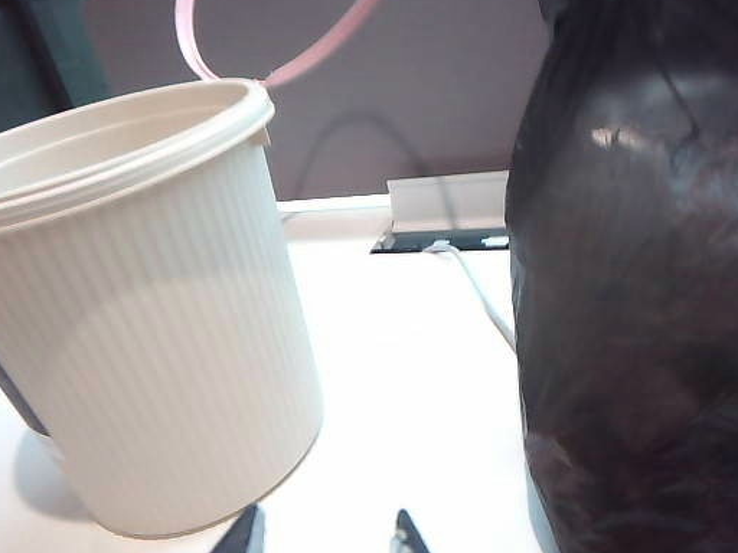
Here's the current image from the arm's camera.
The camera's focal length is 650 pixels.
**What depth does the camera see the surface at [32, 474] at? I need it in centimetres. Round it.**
56 centimeters

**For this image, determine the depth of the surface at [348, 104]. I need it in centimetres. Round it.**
83 centimeters

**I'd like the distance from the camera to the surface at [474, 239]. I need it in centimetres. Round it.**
75 centimeters

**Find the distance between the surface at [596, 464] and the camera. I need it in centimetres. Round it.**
30 centimeters

